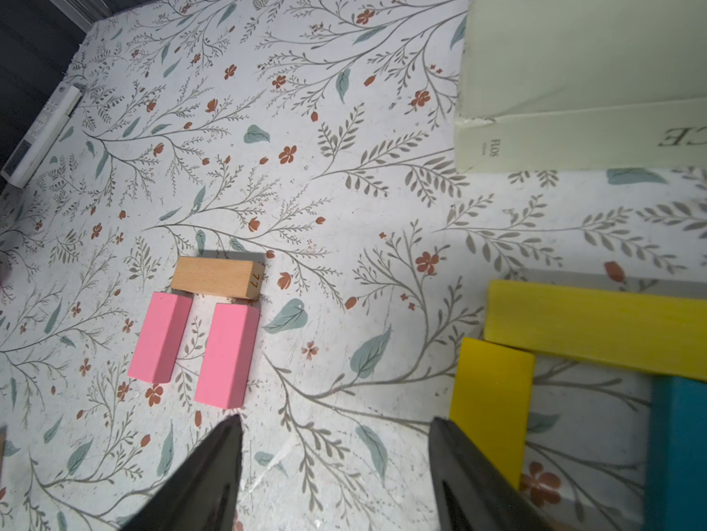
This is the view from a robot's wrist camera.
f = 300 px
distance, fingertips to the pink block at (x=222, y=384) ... 5 inches
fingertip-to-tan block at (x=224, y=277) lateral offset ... 3 inches left
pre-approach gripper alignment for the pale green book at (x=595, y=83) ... 4 inches right, 4 inches up
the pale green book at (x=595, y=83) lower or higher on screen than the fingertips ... higher
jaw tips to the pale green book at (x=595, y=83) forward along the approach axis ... 4 inches
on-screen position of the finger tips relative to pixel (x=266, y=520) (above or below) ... above
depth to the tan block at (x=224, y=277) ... 9 inches
